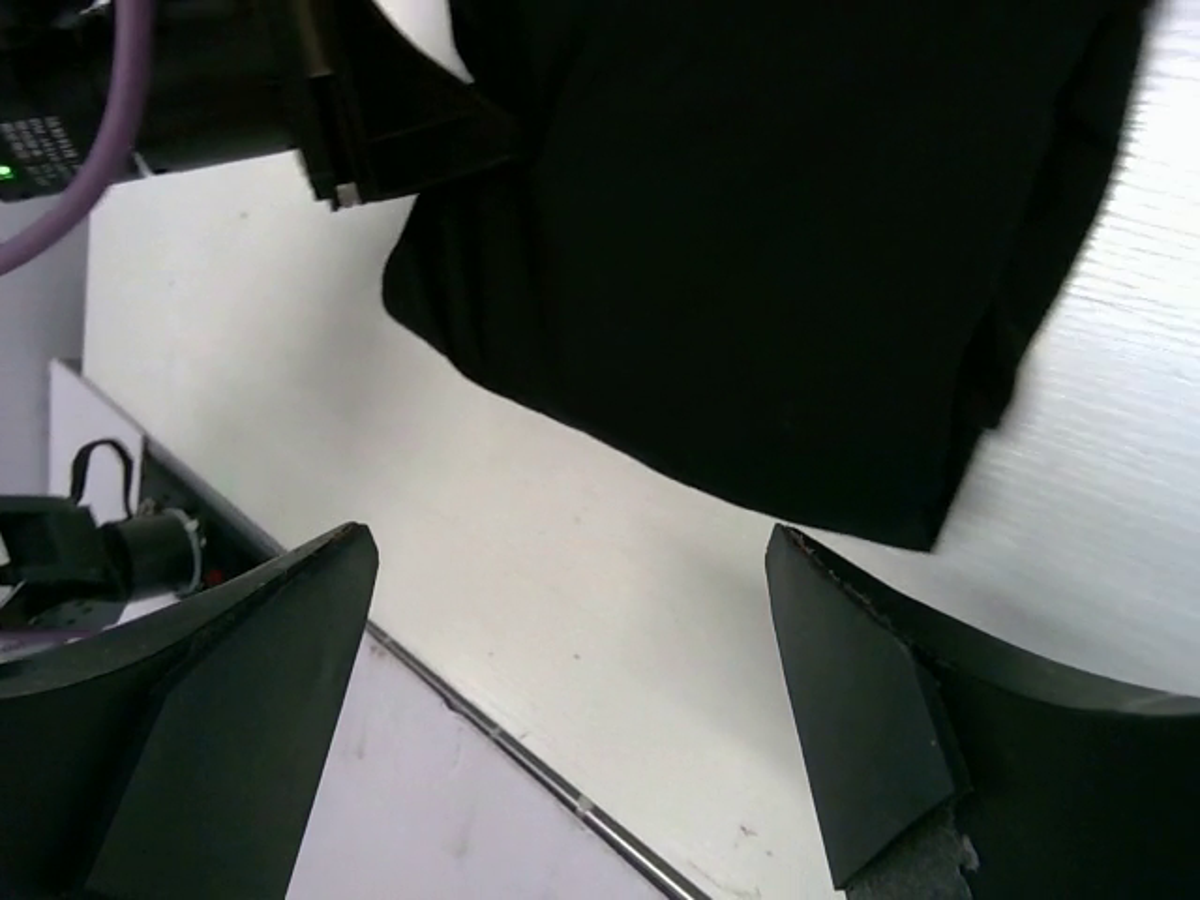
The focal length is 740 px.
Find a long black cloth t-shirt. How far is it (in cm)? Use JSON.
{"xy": [773, 254], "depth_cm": 27.3}
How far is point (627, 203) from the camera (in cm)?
30.3
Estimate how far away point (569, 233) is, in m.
0.322
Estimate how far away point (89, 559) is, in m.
0.475
